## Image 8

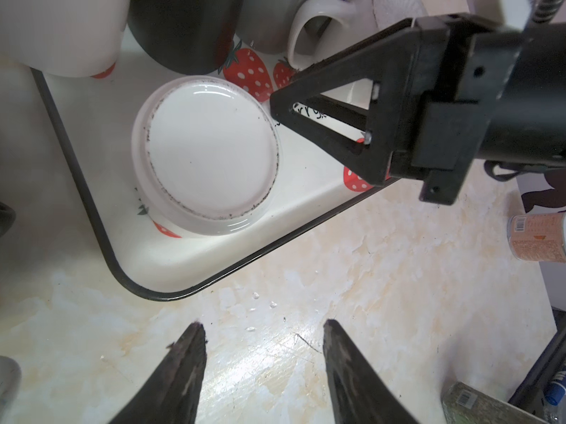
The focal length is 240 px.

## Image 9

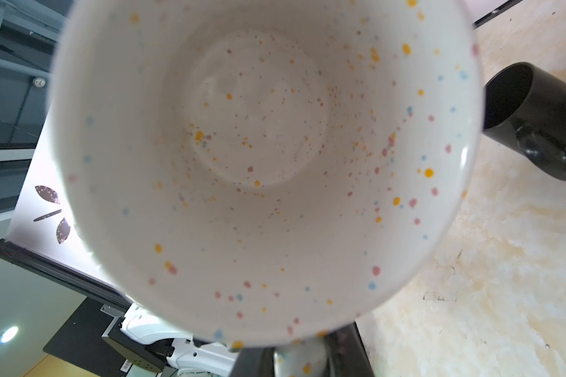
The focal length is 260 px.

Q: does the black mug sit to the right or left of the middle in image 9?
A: right
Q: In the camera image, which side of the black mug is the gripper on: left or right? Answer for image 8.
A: right
